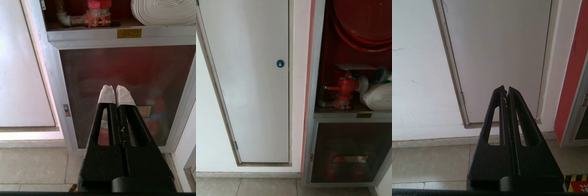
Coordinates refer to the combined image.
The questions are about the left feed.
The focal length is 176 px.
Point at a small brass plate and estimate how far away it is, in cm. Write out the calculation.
Position in the image: (129, 33)
Opposite edges: (117, 33), (141, 33)
Size in pixels = 141 - 117 = 24 px
Physical size ≈ 9.3 cm
Distance from the camera = focal length × physical size / size in pixels = 176 × 9.3 / 24 = 68.2 cm
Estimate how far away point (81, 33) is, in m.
0.673
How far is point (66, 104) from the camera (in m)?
0.899
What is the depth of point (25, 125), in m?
1.346
